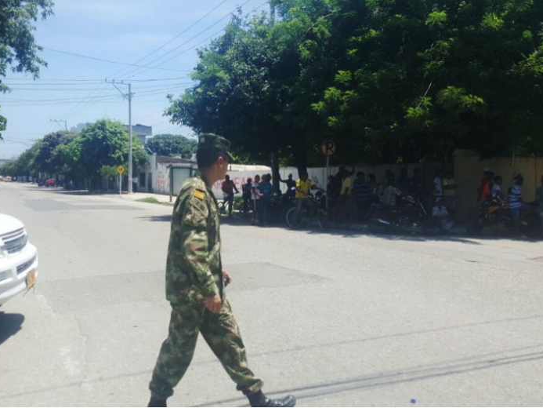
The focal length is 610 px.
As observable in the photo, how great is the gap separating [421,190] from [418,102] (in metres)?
4.37

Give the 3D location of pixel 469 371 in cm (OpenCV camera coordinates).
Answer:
(162, 137, 510)

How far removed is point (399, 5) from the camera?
673 inches

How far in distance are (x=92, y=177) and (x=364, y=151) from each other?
48.4 meters

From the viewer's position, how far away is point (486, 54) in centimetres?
1539

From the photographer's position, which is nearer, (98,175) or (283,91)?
(283,91)

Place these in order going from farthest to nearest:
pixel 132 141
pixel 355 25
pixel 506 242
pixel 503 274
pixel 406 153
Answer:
pixel 132 141 → pixel 406 153 → pixel 355 25 → pixel 506 242 → pixel 503 274

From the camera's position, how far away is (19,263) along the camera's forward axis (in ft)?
19.1

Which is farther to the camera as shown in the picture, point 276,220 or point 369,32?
point 276,220

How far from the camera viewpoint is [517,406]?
4.40 meters

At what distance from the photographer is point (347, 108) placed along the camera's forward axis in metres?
16.6

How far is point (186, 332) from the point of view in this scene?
3.77m

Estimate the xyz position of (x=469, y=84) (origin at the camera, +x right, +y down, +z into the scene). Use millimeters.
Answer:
(4936, -2982, 15543)

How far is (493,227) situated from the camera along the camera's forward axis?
16.6 m

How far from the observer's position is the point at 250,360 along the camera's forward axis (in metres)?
5.28

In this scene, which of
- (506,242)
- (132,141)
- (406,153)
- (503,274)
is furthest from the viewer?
(132,141)

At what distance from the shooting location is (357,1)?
18407 millimetres

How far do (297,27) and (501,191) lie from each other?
7.94 metres

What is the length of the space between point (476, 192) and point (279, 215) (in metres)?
6.16

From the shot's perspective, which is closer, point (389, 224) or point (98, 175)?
point (389, 224)

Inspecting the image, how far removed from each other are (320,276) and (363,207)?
10.1 meters

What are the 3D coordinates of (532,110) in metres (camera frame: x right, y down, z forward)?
(6.67, -2.40, 16.06)

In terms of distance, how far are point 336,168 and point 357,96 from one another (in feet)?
31.2
